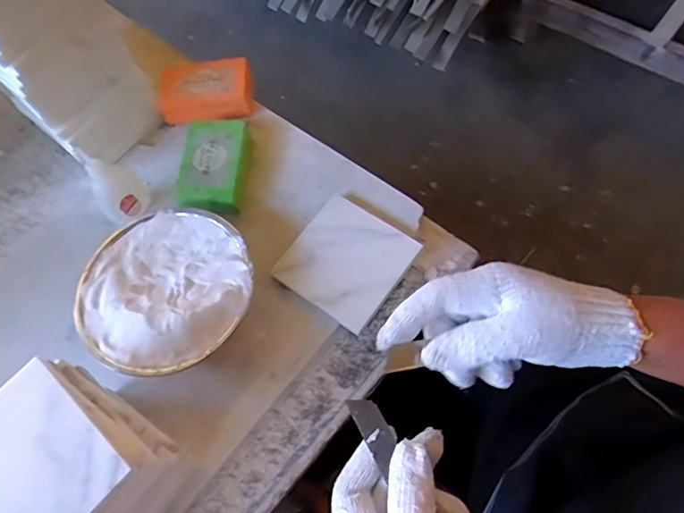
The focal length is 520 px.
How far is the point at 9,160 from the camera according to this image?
594 millimetres

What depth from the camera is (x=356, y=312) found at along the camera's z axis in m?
0.456

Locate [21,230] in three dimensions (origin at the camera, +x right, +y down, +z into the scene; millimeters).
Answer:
(-335, -28, 549)

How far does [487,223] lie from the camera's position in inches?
56.82

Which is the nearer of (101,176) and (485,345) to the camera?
(485,345)

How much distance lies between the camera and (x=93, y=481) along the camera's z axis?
29.2cm

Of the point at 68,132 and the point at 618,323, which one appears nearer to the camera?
the point at 618,323

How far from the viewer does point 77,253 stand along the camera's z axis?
0.525 meters

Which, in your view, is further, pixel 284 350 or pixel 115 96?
pixel 115 96

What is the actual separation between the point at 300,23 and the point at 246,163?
134.4cm

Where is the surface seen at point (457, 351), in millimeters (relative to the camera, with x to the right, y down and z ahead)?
(72, 60, 325)

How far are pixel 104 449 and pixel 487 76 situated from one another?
1.613 metres

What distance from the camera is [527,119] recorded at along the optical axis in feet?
5.271

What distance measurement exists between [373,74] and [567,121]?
0.631 m

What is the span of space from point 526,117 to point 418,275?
1.316 m

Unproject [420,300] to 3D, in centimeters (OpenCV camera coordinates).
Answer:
(5.1, 2.9, 33.6)

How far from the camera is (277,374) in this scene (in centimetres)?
44.6

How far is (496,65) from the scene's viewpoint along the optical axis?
1657 mm

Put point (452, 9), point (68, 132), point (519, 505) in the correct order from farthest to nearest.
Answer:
point (452, 9), point (68, 132), point (519, 505)

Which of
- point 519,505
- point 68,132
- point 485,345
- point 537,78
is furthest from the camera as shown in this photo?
point 537,78

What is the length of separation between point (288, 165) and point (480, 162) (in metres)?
1.141

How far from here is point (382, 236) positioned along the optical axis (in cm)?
47.8

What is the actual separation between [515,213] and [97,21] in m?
1.294
